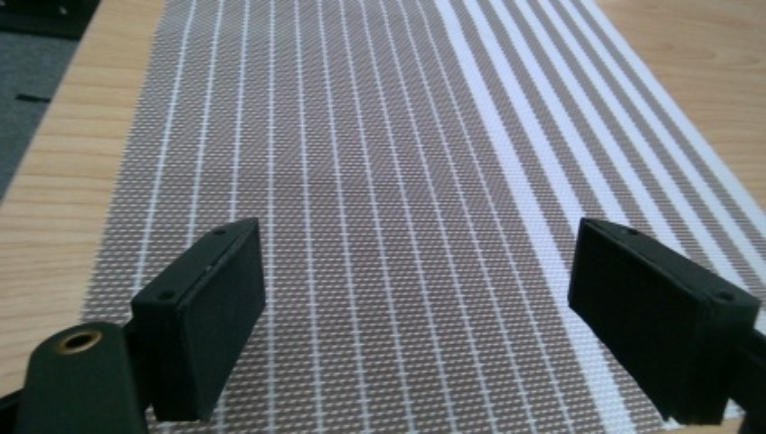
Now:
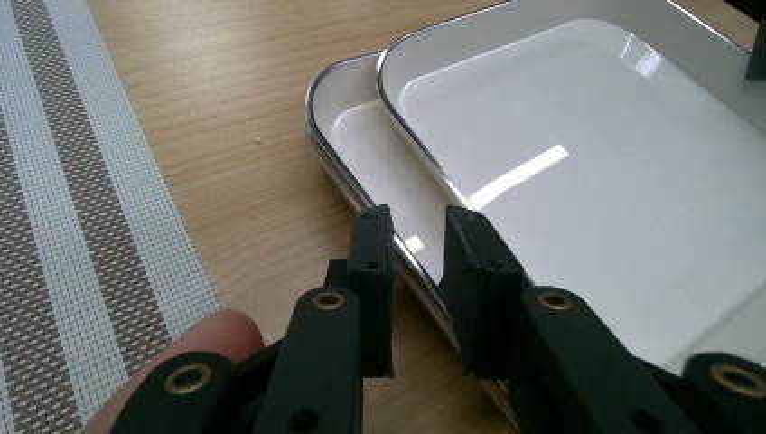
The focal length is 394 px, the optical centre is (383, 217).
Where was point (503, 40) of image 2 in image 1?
out of view
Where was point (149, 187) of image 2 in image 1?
[763, 224]
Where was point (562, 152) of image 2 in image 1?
out of view
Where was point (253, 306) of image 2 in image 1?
out of view
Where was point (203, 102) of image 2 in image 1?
[760, 176]
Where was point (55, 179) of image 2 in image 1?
[714, 202]
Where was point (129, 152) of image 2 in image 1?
[741, 198]
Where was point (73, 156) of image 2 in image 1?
[715, 191]
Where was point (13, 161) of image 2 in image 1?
[690, 185]
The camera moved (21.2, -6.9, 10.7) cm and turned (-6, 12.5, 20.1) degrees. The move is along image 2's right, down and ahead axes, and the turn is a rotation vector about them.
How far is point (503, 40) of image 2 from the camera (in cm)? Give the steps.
In image 1: out of view, so can't triangulate
Depth: about 19.4 cm
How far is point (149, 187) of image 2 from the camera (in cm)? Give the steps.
In image 1: (763, 224)
Lens distortion: small
With the camera's turn undone = (763, 224) rotated by (6, -12.5, -20.1) degrees = (607, 86)
Shift in x = 607 - 149 = 458 px
Pixels from centre = 607 - 383 = 224 px
Depth = (focal length * move right - pixels from centre * move ahead) / shift = (394 * 21.2 - 224 * 10.7) / 458 = (8352.8 - 2396.8) / 458 = 5956 / 458 = 13.0 cm
